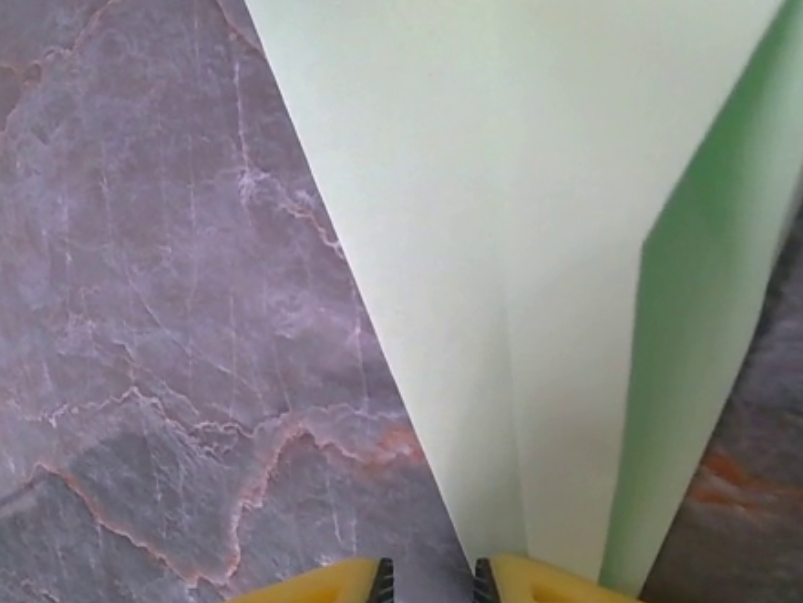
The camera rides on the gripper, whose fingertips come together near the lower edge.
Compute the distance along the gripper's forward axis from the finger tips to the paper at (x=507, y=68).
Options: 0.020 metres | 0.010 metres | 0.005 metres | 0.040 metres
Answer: 0.020 metres
